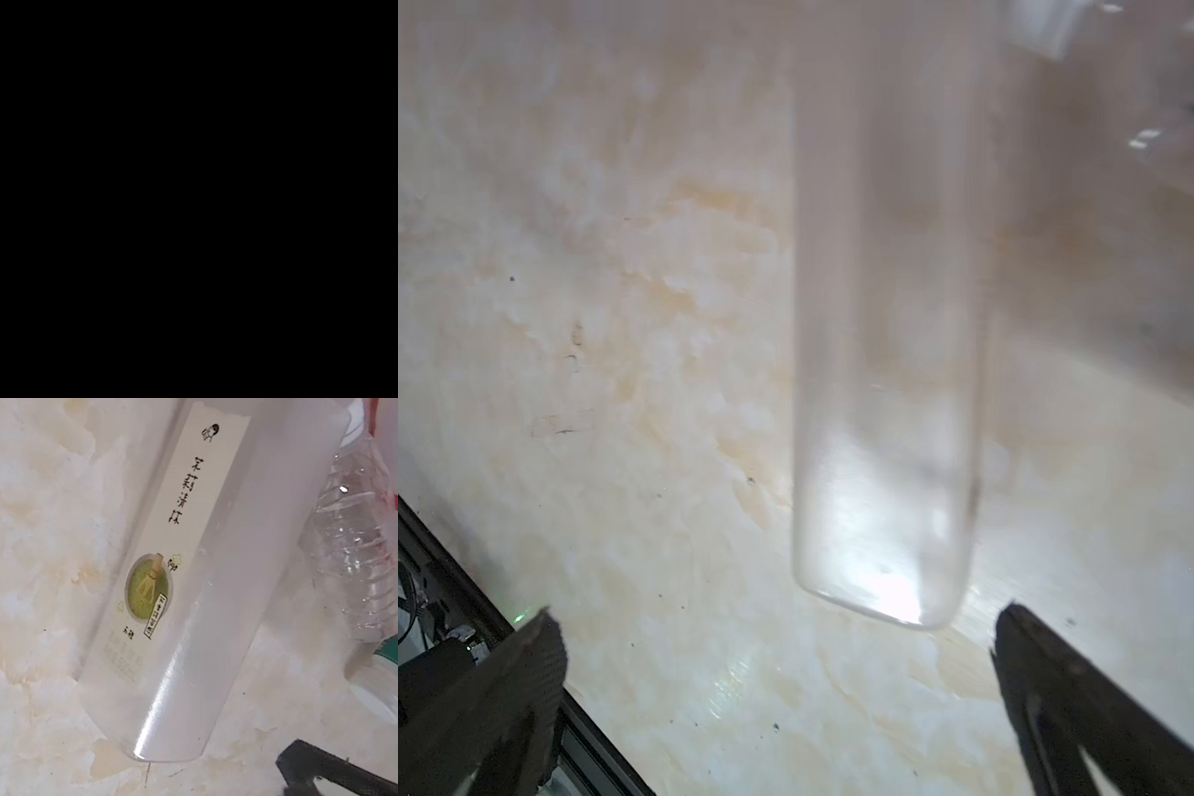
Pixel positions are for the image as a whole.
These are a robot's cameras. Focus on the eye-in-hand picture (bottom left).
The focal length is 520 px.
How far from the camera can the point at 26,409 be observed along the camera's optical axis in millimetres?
199

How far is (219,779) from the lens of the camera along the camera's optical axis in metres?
0.43

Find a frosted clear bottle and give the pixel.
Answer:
(199, 563)

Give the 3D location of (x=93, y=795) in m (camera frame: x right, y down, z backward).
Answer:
(-0.067, 0.114, -0.338)

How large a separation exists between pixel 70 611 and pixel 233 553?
0.08 metres

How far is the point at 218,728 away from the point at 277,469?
0.21 m

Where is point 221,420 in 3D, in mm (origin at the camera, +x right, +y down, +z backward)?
(9, -74, -243)

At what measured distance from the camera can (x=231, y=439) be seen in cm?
23.8

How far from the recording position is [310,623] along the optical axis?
1.405 ft

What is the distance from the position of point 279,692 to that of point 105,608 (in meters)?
0.20

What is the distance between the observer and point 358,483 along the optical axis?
1.154 ft

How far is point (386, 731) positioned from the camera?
60.7 centimetres

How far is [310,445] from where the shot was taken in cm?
25.3

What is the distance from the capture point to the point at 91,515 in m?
0.25
